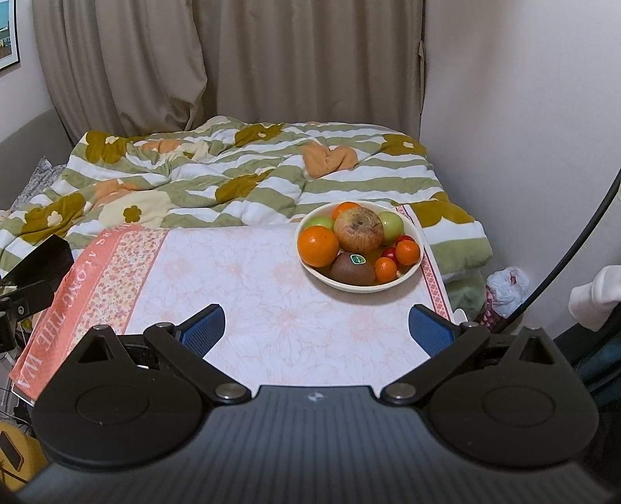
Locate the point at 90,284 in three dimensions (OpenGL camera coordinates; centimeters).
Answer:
(-41.0, -8.5, -40.8)

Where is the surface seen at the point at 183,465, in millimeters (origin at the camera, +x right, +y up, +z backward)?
(-22, -38, -33)

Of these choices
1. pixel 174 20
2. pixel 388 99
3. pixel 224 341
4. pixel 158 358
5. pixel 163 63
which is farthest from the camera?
pixel 388 99

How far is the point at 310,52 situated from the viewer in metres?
1.23

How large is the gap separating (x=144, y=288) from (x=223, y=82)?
1.27 meters

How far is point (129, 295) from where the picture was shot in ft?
1.31

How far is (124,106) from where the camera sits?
1.20 metres

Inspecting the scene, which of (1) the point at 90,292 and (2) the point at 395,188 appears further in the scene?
(2) the point at 395,188

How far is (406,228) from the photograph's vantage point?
47.2 cm

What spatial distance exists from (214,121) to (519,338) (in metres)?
1.55

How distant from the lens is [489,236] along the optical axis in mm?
896

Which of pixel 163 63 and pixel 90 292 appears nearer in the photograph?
pixel 90 292

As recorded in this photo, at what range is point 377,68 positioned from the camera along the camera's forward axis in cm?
131.3

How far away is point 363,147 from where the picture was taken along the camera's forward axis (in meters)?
1.11

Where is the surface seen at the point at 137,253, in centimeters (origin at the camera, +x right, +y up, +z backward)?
(-33.0, -2.8, -46.8)

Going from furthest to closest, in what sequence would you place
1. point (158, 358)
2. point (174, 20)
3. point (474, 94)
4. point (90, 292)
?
1. point (174, 20)
2. point (474, 94)
3. point (90, 292)
4. point (158, 358)

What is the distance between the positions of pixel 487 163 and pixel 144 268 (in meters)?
1.04

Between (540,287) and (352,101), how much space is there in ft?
4.37

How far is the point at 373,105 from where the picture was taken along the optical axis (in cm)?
148.1

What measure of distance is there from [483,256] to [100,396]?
28.53 inches

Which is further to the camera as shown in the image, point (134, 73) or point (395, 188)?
point (134, 73)

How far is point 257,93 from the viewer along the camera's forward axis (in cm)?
140.3

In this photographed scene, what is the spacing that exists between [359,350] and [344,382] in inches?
1.86
